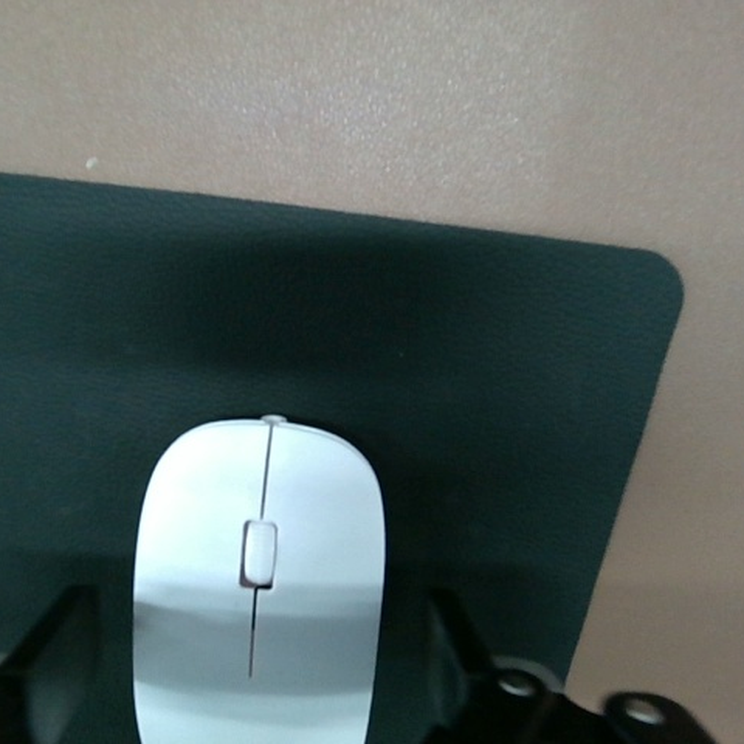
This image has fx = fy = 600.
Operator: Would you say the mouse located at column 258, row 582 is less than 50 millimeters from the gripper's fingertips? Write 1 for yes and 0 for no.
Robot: 1
